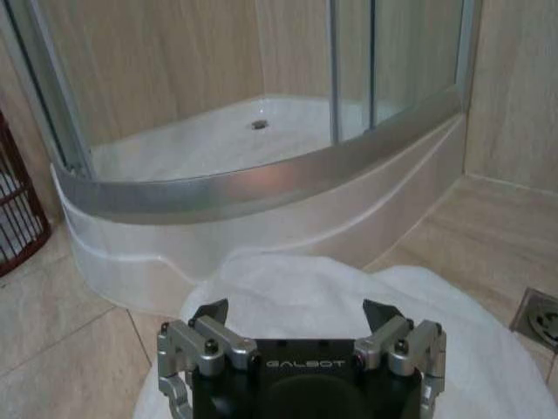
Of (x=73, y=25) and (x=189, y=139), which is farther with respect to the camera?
(x=189, y=139)

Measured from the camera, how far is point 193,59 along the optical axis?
44.37 inches

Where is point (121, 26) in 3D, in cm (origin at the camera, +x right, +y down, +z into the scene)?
(-54.3, -46.7, 95.2)

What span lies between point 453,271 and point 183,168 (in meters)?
0.749

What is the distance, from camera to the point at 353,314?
36.3cm

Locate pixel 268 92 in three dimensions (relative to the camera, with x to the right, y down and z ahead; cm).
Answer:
(-6.3, -41.4, 131.9)

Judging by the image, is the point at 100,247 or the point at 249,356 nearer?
the point at 249,356

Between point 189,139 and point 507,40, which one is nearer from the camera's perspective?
point 507,40

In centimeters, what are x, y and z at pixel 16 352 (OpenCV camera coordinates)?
(-51.4, 20.3, 54.4)

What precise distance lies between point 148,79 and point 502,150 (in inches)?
44.18

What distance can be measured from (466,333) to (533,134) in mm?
568

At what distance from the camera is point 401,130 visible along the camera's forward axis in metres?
0.575

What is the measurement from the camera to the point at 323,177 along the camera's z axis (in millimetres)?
498

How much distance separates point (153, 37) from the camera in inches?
40.25

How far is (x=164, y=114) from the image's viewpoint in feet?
3.584

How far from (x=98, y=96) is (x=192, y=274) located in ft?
2.429

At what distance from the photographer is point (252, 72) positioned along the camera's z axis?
1.295 meters

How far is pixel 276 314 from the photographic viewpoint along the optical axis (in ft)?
1.204

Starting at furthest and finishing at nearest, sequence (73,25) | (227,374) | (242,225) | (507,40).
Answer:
(73,25), (507,40), (242,225), (227,374)

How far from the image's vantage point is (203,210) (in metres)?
0.478

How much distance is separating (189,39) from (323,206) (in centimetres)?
88.7

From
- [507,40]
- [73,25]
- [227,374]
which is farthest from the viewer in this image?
[73,25]

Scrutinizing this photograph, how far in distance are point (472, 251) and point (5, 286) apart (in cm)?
107.3
